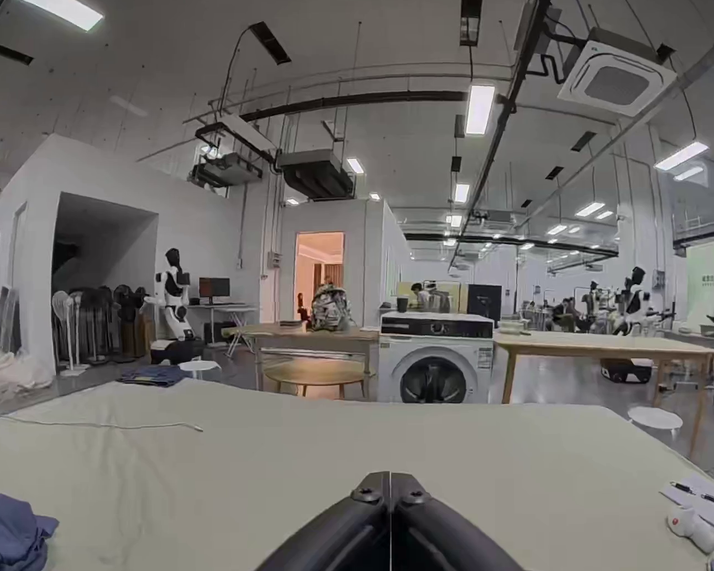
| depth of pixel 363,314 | 6.66 meters |
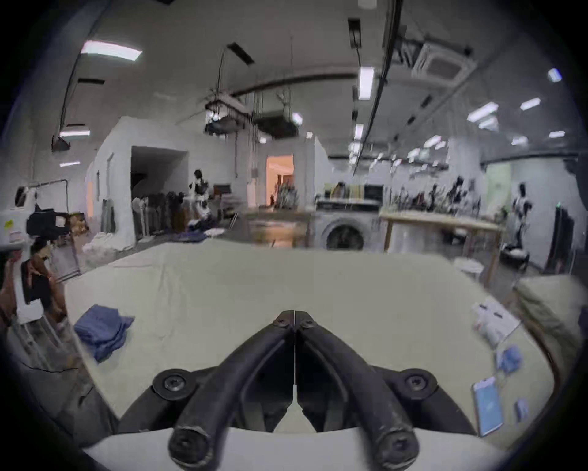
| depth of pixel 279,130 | 5.40 meters |
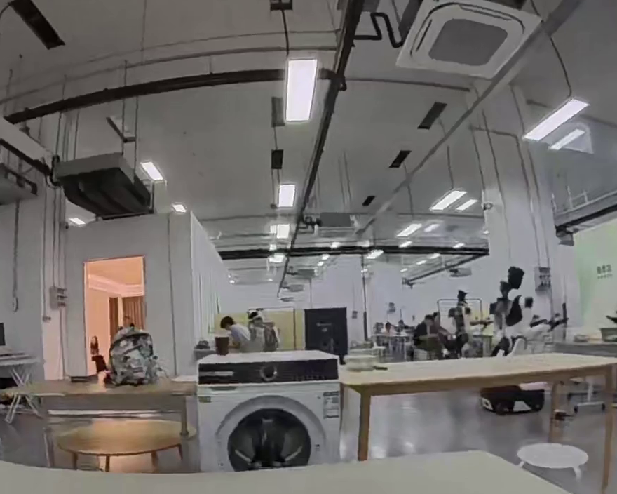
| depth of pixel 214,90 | 6.91 meters |
